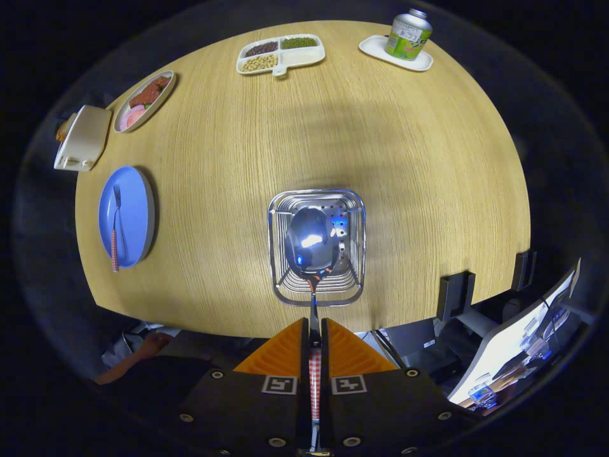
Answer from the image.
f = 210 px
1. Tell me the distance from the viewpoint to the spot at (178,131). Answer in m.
0.278 m
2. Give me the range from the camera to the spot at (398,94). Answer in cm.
22.1 cm
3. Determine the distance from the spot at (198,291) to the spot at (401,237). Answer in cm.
32.6 cm
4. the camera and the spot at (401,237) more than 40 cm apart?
no
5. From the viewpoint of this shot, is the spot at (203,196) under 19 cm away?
no
